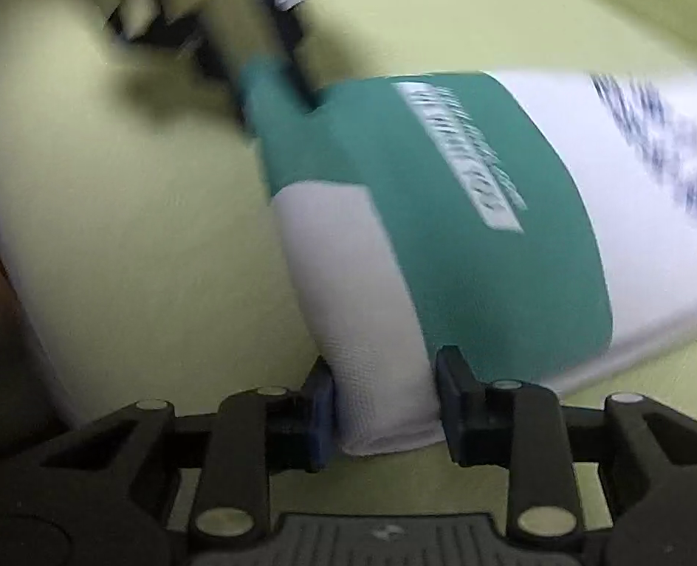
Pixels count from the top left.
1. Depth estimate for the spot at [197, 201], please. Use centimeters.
Approx. 22.3 centimeters
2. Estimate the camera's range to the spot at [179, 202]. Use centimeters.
Approx. 22.1 centimeters
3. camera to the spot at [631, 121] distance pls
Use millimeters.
Approx. 286 millimeters
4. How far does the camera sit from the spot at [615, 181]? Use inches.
Approx. 9.8 inches
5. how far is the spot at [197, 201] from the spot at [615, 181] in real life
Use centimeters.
Approx. 19.3 centimeters
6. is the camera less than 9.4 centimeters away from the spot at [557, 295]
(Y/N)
N
